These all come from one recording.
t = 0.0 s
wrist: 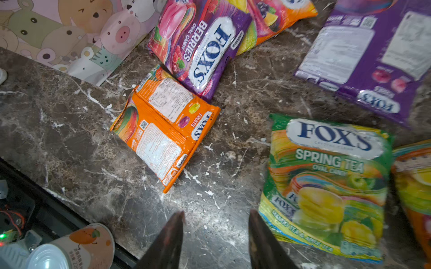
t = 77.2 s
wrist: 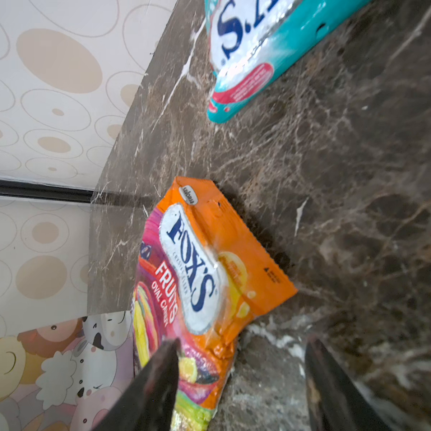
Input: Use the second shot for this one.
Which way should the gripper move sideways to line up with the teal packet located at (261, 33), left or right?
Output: right
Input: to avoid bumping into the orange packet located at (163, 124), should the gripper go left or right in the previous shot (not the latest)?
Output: right
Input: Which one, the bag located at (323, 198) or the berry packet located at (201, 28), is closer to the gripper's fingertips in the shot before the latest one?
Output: the bag
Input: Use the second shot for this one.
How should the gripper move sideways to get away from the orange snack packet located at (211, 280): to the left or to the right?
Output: right
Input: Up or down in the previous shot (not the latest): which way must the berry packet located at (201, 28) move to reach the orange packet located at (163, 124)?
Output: down
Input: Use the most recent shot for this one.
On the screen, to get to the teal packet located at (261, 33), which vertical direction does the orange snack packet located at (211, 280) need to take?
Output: up
